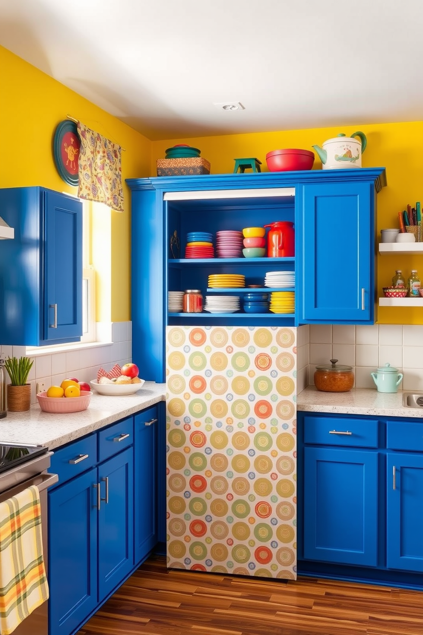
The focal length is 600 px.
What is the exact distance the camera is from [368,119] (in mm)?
3818

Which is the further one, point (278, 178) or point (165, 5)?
point (278, 178)

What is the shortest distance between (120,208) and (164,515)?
187cm

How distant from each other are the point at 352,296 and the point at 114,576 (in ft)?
6.46

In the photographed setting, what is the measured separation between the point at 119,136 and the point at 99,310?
1.13m

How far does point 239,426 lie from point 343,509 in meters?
0.73

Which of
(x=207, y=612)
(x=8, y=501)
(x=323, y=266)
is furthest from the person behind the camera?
(x=323, y=266)

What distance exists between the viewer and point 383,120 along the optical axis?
3.84 m

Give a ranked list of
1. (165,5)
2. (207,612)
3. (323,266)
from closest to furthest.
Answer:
(165,5)
(207,612)
(323,266)

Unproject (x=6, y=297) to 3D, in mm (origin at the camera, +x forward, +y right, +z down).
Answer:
(2705, -920, -91)

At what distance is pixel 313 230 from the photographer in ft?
11.7

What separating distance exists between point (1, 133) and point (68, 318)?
0.90m

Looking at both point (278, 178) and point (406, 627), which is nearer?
point (406, 627)

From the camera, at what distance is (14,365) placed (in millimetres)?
2754

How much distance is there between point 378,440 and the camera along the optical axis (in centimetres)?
323

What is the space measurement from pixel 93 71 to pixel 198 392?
1.76 meters

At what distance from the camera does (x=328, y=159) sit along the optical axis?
140 inches

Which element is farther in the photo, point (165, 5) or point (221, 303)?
point (221, 303)

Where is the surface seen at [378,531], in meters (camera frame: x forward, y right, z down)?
(3.23, 0.89, 1.14)

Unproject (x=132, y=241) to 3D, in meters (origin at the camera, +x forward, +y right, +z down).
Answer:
(4.02, -0.52, -0.51)

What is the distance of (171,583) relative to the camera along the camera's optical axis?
10.4ft

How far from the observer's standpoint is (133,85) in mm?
3260

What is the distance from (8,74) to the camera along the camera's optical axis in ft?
9.26
